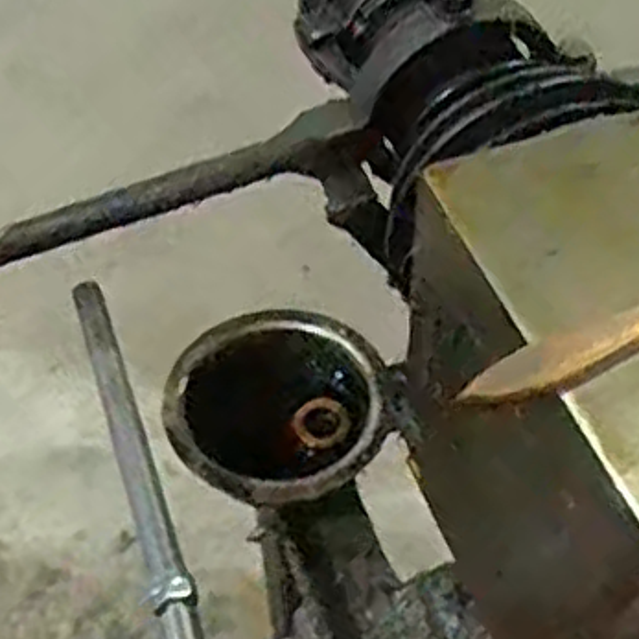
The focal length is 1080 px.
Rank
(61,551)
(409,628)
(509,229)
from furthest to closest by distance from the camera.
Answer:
(61,551) → (409,628) → (509,229)

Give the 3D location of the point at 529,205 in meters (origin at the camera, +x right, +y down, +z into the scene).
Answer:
(0.081, -0.044, 0.411)

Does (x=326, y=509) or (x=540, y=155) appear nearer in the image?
(x=540, y=155)

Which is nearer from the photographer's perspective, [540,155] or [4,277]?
[540,155]

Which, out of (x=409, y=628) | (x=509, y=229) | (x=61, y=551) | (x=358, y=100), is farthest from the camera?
(x=61, y=551)

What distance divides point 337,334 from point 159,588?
9.47 inches

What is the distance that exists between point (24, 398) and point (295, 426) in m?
1.053

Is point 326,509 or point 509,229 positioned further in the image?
point 326,509

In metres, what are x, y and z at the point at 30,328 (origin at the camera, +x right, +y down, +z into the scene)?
(-0.426, 0.013, 1.631)

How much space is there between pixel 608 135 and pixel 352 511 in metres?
0.315

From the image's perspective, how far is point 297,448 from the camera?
2.144 feet

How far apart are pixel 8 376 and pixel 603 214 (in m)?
1.363

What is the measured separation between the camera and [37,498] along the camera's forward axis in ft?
5.121

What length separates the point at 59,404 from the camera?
160.8cm

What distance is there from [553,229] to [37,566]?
3.971 feet

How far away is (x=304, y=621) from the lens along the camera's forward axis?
0.654 m

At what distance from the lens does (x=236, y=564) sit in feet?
4.781

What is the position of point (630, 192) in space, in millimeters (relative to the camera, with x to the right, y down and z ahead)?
(121, -50, 412)

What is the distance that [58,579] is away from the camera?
1.439 meters

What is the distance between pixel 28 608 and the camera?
1.422 metres

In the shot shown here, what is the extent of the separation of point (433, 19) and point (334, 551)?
321 mm

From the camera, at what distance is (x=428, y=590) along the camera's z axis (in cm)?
62.0

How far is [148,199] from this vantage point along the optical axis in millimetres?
544
